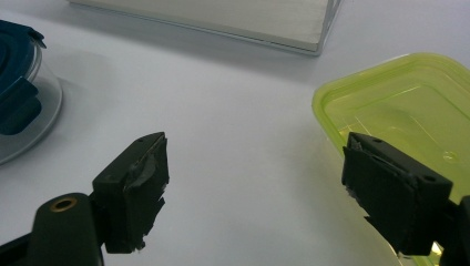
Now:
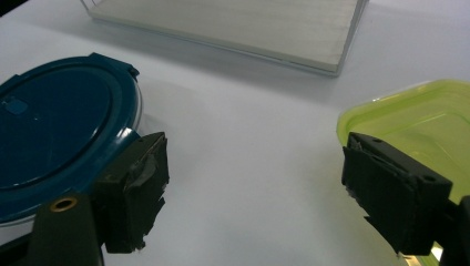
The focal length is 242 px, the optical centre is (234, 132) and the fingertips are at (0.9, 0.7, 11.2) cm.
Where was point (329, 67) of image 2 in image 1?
[310, 46]
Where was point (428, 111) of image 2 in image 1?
[402, 85]
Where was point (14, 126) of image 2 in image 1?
out of view
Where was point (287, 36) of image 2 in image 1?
[268, 16]
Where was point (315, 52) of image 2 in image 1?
[295, 32]
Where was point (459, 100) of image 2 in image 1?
[432, 73]
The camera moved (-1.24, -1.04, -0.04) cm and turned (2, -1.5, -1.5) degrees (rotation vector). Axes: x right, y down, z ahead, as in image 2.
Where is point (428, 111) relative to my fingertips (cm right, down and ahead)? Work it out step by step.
In image 1: (402, 85)
Lens distortion: small
Corrected for the turn = (402, 85) rotated by (-2, 1.5, 1.5) degrees = (412, 97)
Parallax in x = 412 - 428 = -16 px
Pixels from centre = 412 - 234 = 178 px
Depth = (focal length * move right - pixels from centre * move ahead) / parallax = (242 * (-1.24) - 178 * (-0.04)) / (-16) = (-300.08 - (-7.12)) / (-16) = -292.96 / (-16) = 18.3 cm
Right of the camera = (x - centre x) * depth / focal length = (428 - 234) * 18.3 / 242 = 14.7 cm
Down from the camera = (y - centre y) * depth / focal length = (111 - 132) * 18.3 / 242 = -1.6 cm
From the fingertips = (right, down, depth) - fingertips = (14.7, -1.6, 18.3) - (0.9, 0.7, 11.2) = (13.8, -2.3, 7.1) cm
If I closed now, would that point be between the fingertips? no
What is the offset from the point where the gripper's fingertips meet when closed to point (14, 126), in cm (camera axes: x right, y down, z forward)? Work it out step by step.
In image 1: out of view, so can't triangulate
Estimated depth ~ 17.6 cm
Right of the camera ~ -16.2 cm
Down from the camera ~ -0.4 cm
From the fingertips = (right, down, depth) - fingertips = (-16.2, -0.4, 17.6) - (0.9, 0.7, 11.2) = (-17.1, -1.1, 6.4) cm
If I closed now, would that point be between the fingertips? no
